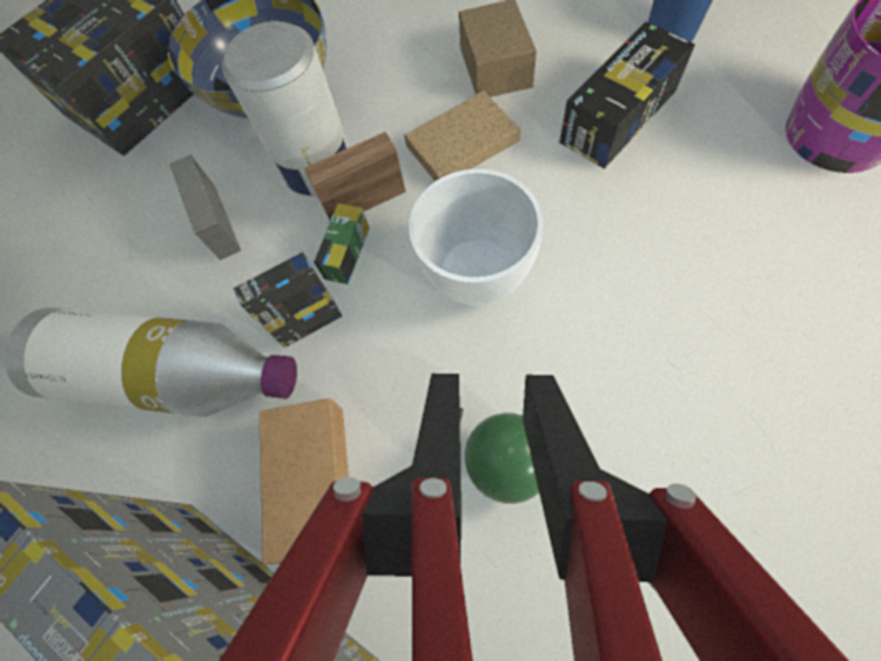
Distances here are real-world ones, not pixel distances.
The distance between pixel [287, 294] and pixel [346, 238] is 3.1 inches.
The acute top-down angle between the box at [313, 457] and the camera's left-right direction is 81°.
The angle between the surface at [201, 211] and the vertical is 90°.
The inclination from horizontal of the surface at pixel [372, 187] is 90°.
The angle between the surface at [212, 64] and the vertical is 35°.
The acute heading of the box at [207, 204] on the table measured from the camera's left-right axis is 63°.
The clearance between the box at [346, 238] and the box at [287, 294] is 0.7 inches.
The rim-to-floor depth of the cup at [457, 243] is 2.6 inches.
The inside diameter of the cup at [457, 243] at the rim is 3.3 inches.
